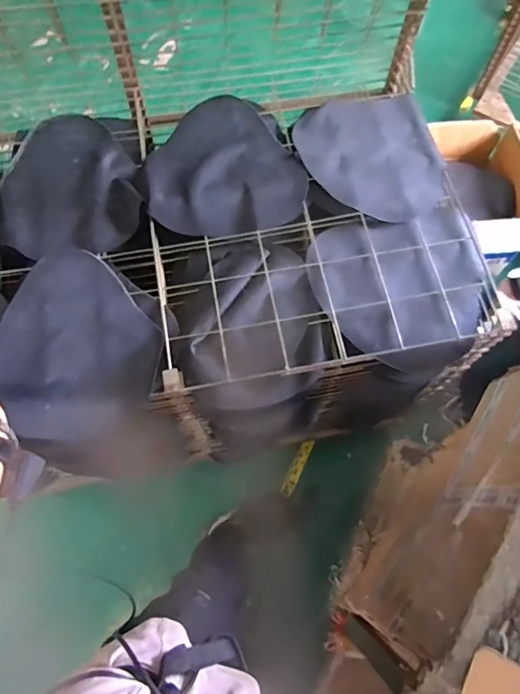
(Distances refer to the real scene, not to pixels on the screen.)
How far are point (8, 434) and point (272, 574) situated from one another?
1034mm

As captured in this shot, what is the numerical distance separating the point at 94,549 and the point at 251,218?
3.443 ft

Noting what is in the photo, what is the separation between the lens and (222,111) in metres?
0.93

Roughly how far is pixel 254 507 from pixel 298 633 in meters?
0.36

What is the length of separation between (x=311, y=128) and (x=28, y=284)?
0.65 meters

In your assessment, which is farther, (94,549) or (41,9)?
(94,549)

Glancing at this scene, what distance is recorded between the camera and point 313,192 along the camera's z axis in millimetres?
888

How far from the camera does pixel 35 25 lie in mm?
819

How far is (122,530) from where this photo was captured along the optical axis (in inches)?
51.62

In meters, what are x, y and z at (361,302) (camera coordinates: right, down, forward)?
(0.185, -0.081, 0.803)

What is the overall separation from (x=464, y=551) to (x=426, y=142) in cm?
79.8

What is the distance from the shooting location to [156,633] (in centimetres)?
47.9

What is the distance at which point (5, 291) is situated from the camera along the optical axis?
86.3 centimetres

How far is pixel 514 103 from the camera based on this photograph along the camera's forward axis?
2.11 meters

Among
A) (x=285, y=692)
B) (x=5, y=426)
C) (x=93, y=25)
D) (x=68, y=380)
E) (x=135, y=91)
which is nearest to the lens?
(x=5, y=426)

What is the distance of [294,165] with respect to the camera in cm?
91.0

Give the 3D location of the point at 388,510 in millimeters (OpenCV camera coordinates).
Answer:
(416, 528, 1427)

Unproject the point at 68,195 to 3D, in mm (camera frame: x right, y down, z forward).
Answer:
(-364, -288, 840)

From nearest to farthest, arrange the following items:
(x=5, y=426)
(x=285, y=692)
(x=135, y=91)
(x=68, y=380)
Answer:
1. (x=5, y=426)
2. (x=68, y=380)
3. (x=135, y=91)
4. (x=285, y=692)

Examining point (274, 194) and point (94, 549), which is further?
point (94, 549)

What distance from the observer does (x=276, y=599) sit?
132.0cm

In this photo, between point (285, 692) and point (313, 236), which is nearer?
point (313, 236)

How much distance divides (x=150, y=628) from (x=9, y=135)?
1.04m
